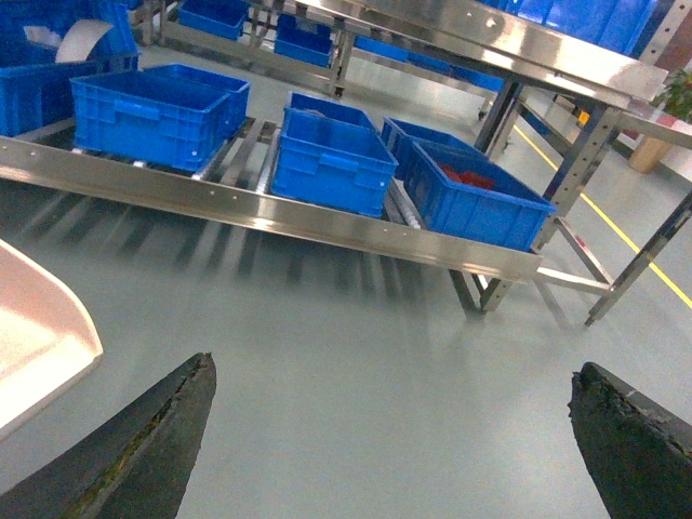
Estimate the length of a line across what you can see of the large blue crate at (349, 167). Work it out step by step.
Actual size: about 30.4 cm
Opposite edges: (280, 151), (391, 178)
Size in the image = sqrt((391 - 280)^2 + (178 - 151)^2) = 114 px
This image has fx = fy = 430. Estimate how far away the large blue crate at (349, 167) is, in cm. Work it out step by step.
Depth = focal length * actual size / size in the image = 430 * 30.4 / 114 = 114.7 cm
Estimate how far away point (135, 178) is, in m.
1.081
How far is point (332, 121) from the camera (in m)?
1.468
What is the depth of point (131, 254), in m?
1.295
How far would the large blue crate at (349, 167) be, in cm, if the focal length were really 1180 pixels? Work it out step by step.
Depth = focal length * actual size / size in the image = 1180 * 30.4 / 114 = 314.7 cm
